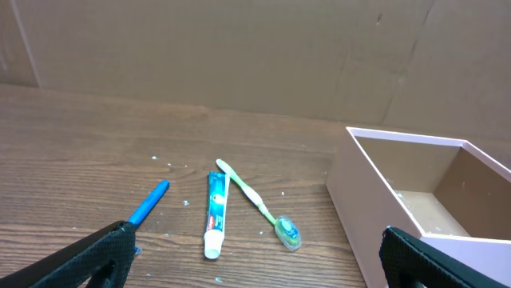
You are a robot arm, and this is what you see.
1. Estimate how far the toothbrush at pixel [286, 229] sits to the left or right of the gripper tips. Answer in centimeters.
Should be 3.4 cm right.
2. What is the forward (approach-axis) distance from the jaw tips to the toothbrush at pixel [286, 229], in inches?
That'd be 6.1 in.
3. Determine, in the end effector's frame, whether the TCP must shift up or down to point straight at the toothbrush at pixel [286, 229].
It's down in the gripper's frame.
